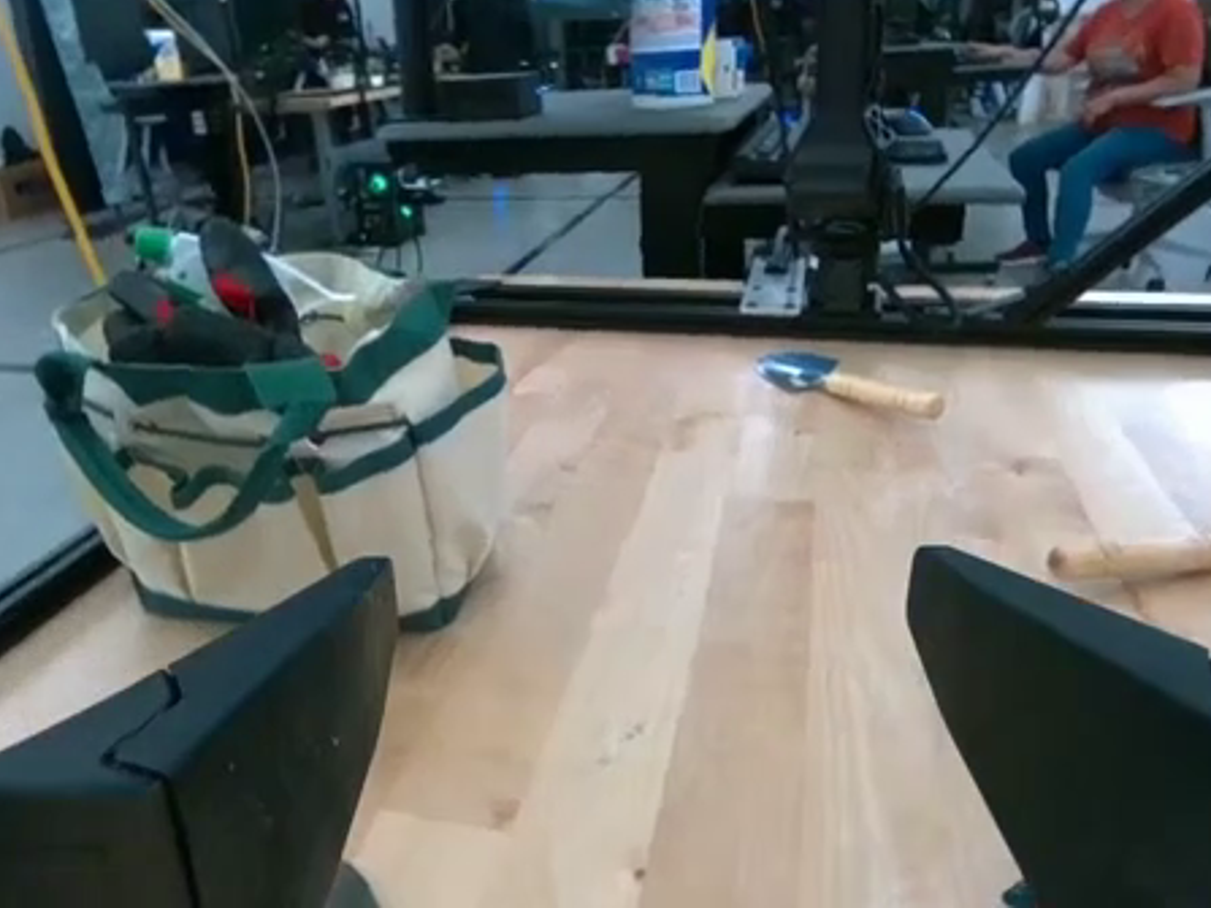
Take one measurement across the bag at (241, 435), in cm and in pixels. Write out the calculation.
True size ≈ 17.7 cm
Edge pixels: (55, 426), (504, 448)
Size in pixels = √((504 - 55)² + (448 - 426)²) = 450 px
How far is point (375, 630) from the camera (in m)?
0.097
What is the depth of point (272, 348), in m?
0.323
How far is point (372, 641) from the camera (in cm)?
9.6
